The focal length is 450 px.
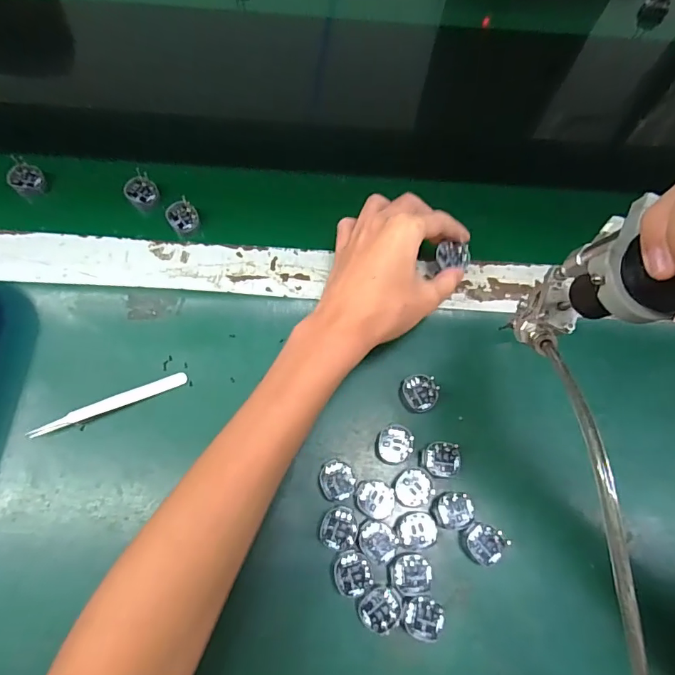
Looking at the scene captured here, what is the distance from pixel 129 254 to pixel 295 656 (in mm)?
329

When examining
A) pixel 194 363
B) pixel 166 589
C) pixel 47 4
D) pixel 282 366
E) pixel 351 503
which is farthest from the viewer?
pixel 47 4

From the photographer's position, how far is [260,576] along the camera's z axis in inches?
11.80

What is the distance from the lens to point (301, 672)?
28.7 cm

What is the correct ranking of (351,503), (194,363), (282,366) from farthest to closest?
(194,363) → (351,503) → (282,366)

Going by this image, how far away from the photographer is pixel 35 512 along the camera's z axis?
315mm

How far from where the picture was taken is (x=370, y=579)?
30.3 centimetres

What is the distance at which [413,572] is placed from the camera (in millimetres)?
306

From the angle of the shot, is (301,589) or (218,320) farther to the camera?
(218,320)

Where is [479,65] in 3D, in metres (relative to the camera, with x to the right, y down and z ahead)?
(0.198, -0.378, 0.630)

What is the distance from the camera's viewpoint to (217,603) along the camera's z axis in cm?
25.1

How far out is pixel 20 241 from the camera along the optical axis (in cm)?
38.8

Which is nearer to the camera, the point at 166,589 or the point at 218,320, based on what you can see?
the point at 166,589

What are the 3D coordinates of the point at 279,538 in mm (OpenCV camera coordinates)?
(-40, 137, 308)

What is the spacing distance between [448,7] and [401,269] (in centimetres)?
51.8

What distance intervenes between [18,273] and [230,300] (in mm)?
178

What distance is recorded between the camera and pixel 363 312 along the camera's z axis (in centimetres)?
29.2

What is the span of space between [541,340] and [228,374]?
0.742ft

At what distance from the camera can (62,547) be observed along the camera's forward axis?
30.5 centimetres

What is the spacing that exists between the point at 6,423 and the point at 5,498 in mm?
57

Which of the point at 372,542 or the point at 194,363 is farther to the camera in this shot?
the point at 194,363

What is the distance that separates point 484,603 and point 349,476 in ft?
0.41

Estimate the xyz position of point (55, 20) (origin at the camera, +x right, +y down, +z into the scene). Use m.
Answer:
(-0.687, -0.772, 1.101)
